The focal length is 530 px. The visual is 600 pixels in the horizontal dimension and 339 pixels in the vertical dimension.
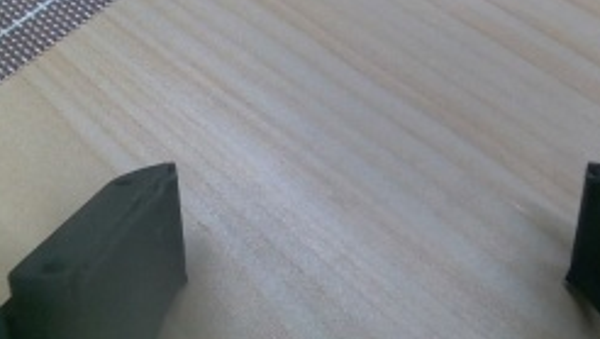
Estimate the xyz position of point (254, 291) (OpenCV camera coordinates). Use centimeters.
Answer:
(-0.8, 2.3, 10.3)

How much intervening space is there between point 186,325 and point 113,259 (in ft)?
0.122

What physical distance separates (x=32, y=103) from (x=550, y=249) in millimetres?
119

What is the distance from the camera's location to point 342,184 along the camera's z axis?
113mm

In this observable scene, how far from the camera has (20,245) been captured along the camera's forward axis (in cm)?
11.0

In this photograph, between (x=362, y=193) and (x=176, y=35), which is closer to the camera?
(x=362, y=193)

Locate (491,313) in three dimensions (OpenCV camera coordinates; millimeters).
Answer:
(36, 27, 98)

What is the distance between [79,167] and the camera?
11.8 centimetres

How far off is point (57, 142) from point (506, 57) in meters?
0.107

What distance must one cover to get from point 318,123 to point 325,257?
3.2 centimetres

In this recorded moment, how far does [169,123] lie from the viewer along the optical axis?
12.2 centimetres

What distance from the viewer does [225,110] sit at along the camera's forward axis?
4.85 inches

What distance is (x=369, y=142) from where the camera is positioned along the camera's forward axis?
11.7cm

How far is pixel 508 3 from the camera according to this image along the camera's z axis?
13.5 centimetres

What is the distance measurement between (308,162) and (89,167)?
4.8cm

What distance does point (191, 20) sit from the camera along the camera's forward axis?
13.7 cm

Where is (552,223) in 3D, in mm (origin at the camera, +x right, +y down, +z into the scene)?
(52, 11, 106)

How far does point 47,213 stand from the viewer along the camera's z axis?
113 millimetres

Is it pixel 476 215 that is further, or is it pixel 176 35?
pixel 176 35

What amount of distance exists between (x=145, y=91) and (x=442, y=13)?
77 mm

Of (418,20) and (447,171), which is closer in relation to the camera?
(447,171)
